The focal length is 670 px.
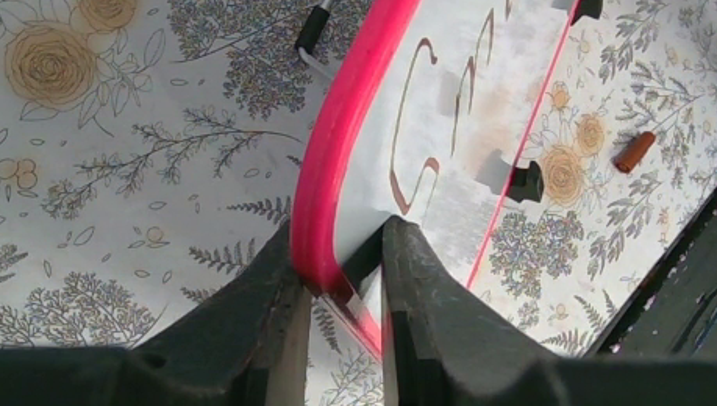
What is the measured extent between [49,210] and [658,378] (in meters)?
0.313

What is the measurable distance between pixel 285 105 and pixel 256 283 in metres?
0.271

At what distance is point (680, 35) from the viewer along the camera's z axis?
21.05 inches

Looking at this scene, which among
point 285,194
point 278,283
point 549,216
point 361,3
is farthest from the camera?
point 549,216

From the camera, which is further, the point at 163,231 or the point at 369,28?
the point at 163,231

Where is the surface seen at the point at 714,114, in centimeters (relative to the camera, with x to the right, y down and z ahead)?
(29.8, -7.4, 55.2)

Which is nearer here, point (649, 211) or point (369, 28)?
point (369, 28)

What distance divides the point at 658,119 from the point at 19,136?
44.4 centimetres

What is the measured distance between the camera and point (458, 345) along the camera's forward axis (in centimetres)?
8.0

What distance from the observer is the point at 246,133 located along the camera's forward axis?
1.156 feet

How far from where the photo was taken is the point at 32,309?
0.302 m

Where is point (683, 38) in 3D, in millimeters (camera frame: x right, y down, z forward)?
(265, -135, 536)

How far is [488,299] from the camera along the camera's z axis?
16.86 inches

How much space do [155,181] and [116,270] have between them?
46 mm

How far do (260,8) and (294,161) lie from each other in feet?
0.279

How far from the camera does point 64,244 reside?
309 mm

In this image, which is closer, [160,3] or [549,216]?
[160,3]

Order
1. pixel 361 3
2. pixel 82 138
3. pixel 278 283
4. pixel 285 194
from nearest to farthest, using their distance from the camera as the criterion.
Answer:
pixel 278 283 < pixel 82 138 < pixel 285 194 < pixel 361 3

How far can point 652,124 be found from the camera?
1.683 feet

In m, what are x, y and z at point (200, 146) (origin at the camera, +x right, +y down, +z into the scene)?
(-0.080, -0.029, 0.340)

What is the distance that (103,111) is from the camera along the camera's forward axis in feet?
1.042

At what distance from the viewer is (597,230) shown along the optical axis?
0.479 meters

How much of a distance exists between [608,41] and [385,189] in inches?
16.51
